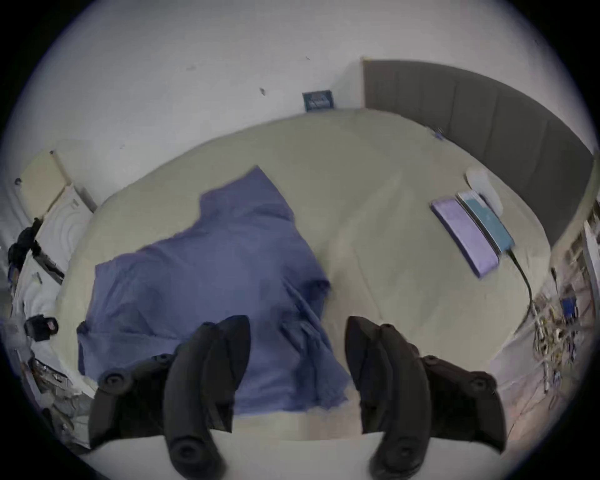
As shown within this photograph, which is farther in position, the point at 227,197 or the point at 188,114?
the point at 188,114

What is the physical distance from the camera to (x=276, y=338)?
0.187 m

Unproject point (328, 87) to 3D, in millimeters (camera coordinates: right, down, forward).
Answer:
(170, -901, 788)

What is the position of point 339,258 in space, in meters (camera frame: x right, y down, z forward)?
(0.057, 0.025, 0.249)

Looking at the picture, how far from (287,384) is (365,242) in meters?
0.218

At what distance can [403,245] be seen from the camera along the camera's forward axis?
0.244 metres

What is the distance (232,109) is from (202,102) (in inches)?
7.23

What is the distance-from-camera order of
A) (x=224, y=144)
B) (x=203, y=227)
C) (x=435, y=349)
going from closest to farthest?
1. (x=435, y=349)
2. (x=203, y=227)
3. (x=224, y=144)

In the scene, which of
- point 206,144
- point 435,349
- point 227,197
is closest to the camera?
point 435,349

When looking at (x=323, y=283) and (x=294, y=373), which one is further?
(x=323, y=283)

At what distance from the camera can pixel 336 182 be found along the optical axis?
1.161ft

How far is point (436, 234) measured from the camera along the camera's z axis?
0.802 ft

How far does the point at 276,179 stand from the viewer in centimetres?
39.3

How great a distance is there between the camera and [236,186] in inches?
15.31

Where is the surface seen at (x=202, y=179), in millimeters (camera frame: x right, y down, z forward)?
(-309, -192, 485)

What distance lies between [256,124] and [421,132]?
84.6 cm

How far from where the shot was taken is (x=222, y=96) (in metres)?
0.698

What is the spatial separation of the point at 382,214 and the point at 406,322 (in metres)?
0.181

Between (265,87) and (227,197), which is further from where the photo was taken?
(265,87)

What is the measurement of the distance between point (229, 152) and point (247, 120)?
17.00 inches

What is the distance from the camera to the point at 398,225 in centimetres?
26.6

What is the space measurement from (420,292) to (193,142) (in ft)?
3.956

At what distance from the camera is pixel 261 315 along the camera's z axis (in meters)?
0.199
